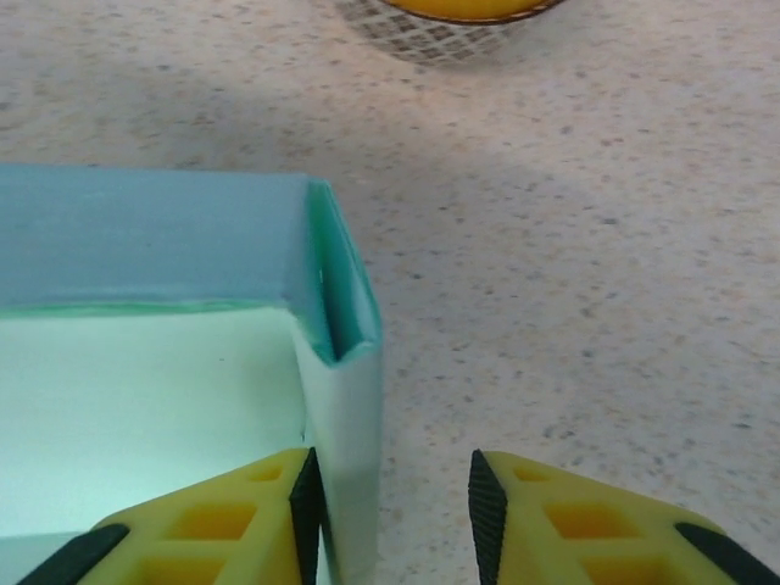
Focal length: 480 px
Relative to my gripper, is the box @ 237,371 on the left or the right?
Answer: left
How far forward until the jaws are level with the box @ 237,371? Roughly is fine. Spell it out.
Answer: three centimetres
